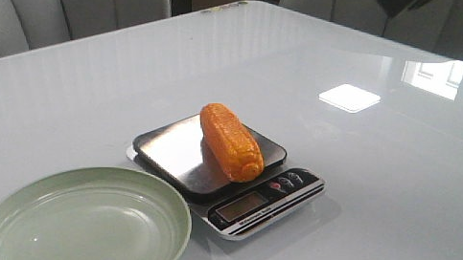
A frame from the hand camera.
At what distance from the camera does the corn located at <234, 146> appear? Maybe 47.0 cm.
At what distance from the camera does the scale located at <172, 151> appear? Maybe 53.2 cm.
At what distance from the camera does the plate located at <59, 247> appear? Maybe 45.3 cm.
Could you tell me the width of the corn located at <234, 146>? Around 4.3 cm, I'd say.
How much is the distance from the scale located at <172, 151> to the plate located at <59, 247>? It's about 16.5 cm.
